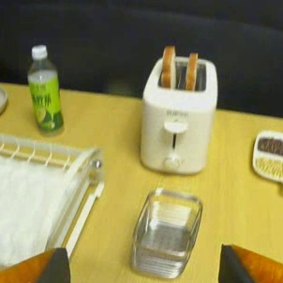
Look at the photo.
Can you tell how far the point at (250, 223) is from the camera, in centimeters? 46.9 centimeters
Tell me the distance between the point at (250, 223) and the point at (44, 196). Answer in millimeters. 348 millimeters
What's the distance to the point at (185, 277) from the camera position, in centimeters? 38.7 centimeters
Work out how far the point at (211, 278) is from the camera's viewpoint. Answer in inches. 15.1 inches
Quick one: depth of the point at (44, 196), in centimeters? 49.5 centimeters
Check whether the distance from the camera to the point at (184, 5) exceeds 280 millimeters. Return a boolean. true
